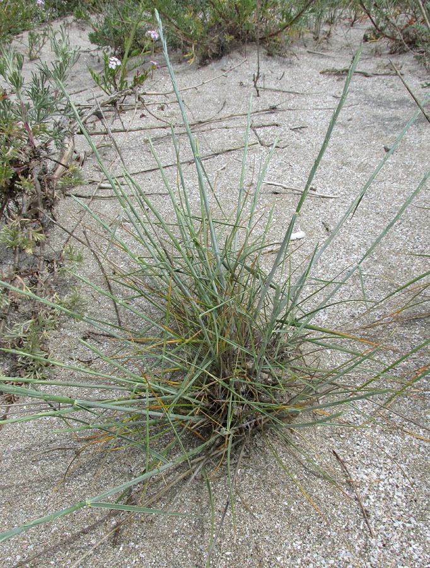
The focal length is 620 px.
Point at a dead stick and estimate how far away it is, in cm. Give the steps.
Location: (355, 491)
Edge pixels: (335, 450), (374, 536)
Size in the image = sqrt((374 - 335)^2 + (536 - 450)^2) = 94 px
Real size ≈ 9.0 cm
Distance from the camera = focal length * real size / size in the image = 620 * 9.0 / 94 = 59.4 cm
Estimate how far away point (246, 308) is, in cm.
66.1
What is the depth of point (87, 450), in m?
0.634
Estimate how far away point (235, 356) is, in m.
0.641
